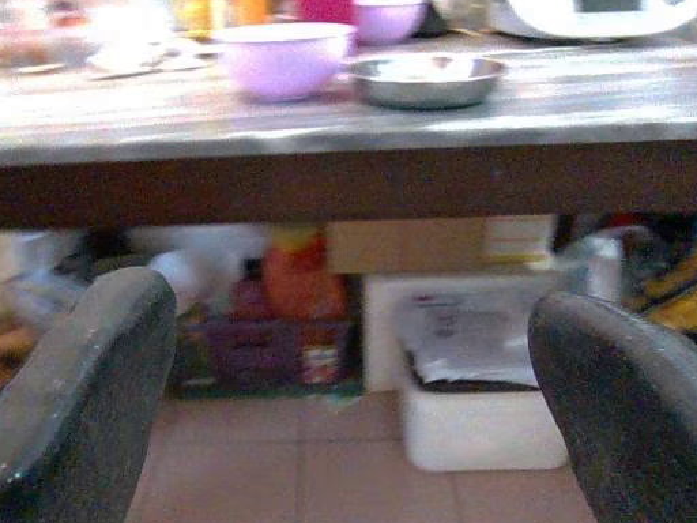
- nearer item, the spot at (326, 503) vs the spot at (520, 138): the spot at (520, 138)
- nearer item, the spot at (684, 391) vs the spot at (366, 146): the spot at (684, 391)
- nearer item, the spot at (25, 243) vs the spot at (588, 499): the spot at (588, 499)
- 3D dist the spot at (588, 499) to the spot at (366, 146): 39.6 cm
- the spot at (535, 371) depth estimate: 10.5 cm
- the spot at (520, 138) to the spot at (25, 243) dist: 90.2 cm
